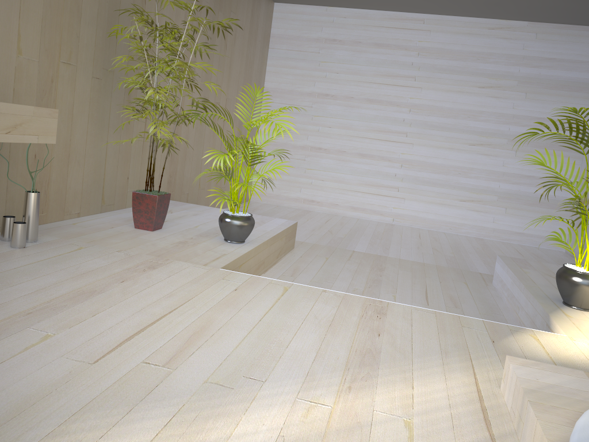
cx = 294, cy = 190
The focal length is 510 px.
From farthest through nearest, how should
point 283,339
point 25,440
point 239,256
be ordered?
point 239,256
point 283,339
point 25,440

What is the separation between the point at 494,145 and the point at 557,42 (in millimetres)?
1571

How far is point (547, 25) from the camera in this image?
6842mm

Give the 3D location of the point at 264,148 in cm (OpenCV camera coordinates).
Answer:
(-46, -64, 783)

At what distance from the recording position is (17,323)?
1830 millimetres

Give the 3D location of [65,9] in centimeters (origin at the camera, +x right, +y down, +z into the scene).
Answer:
(-149, -118, 331)

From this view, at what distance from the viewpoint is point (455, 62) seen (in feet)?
23.4

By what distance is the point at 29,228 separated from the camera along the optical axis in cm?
290

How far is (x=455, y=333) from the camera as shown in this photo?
233cm

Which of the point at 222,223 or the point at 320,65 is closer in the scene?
the point at 222,223

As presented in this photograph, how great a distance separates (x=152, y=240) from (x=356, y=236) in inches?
124

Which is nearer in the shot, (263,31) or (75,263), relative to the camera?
(75,263)

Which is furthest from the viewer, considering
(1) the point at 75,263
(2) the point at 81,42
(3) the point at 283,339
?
(2) the point at 81,42

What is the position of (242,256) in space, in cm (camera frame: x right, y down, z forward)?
(-34, 43, 329)

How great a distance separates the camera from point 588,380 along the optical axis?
5.51ft

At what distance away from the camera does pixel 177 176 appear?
530cm

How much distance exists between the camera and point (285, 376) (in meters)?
1.70

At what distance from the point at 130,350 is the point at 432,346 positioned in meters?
1.21

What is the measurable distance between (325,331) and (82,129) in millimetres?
2473

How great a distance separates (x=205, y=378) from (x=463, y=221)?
6.26m

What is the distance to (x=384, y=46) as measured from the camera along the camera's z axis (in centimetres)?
733

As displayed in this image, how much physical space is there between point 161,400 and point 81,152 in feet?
8.79
